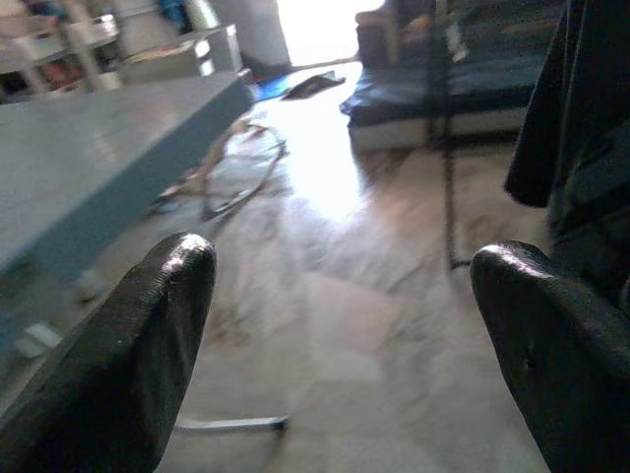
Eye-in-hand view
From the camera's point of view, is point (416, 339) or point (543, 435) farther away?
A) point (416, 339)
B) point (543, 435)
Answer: A)
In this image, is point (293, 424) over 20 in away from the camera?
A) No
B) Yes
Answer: B)
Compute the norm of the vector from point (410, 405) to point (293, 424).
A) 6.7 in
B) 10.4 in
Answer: B)
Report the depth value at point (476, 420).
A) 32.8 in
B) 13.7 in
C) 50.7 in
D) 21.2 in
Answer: A)
